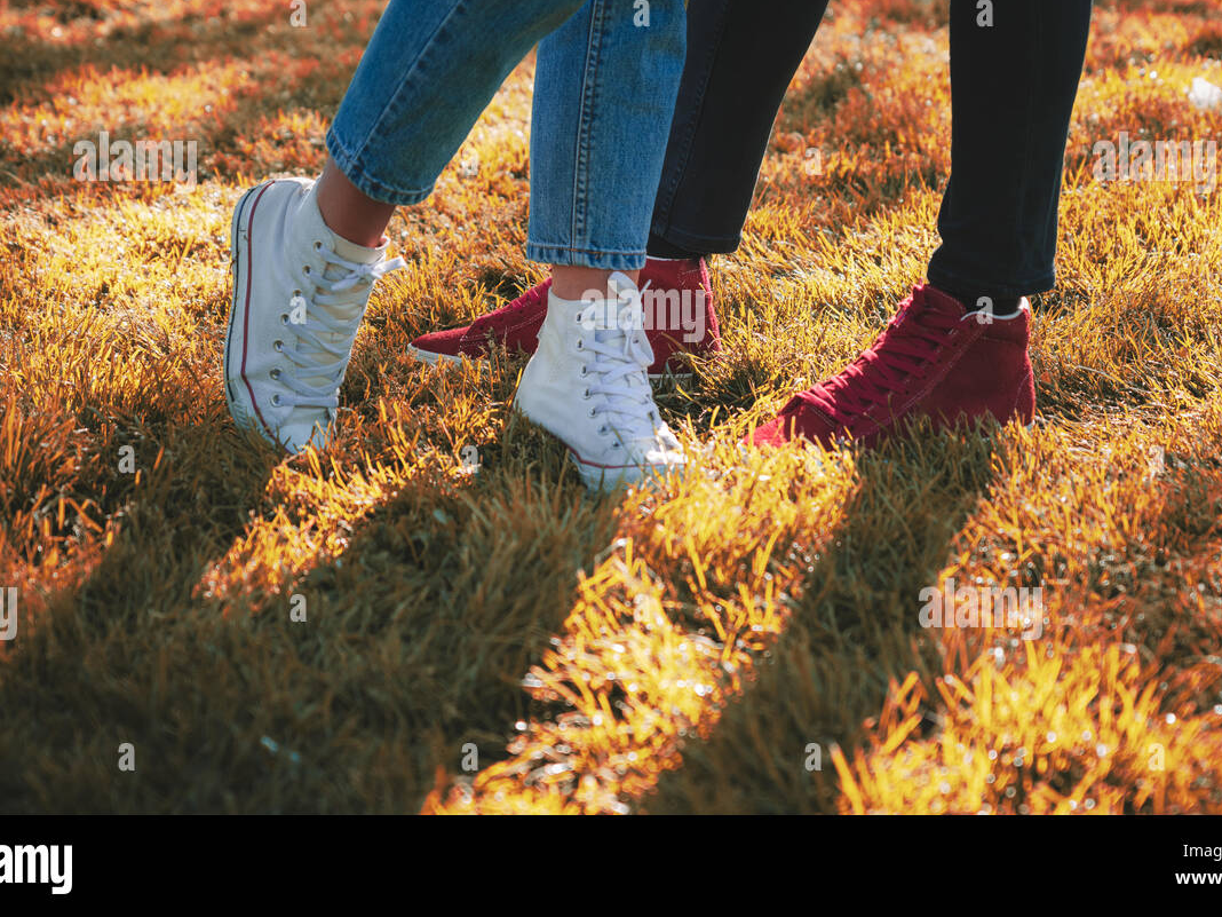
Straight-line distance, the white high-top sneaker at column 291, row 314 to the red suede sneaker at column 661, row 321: 36 centimetres.
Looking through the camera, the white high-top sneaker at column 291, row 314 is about 148 centimetres away.
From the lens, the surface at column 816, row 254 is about 192 centimetres away.
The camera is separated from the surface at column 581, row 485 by 146 centimetres.
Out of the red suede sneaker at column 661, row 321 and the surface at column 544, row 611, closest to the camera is the surface at column 544, row 611.
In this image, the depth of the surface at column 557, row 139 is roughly 143 centimetres.
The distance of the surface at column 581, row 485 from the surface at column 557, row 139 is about 28 centimetres.
